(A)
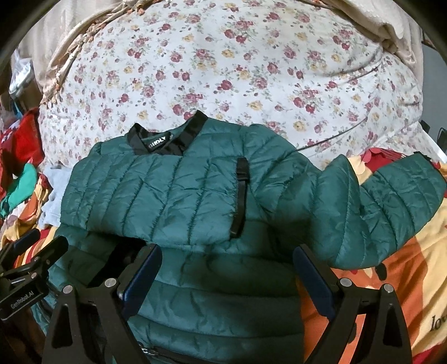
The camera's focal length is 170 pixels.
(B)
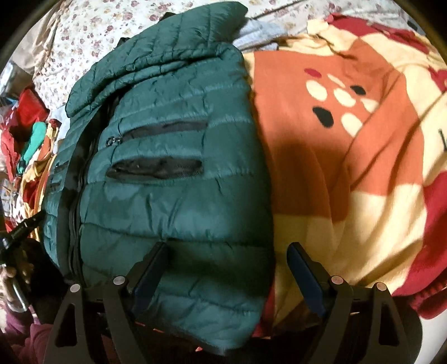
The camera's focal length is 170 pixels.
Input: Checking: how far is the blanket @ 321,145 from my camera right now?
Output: 13.7cm
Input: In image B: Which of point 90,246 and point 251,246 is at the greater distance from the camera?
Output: point 90,246
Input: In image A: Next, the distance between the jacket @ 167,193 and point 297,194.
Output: 17.1cm
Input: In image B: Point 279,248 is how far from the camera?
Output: 12.4cm
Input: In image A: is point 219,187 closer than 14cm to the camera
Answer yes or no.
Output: no
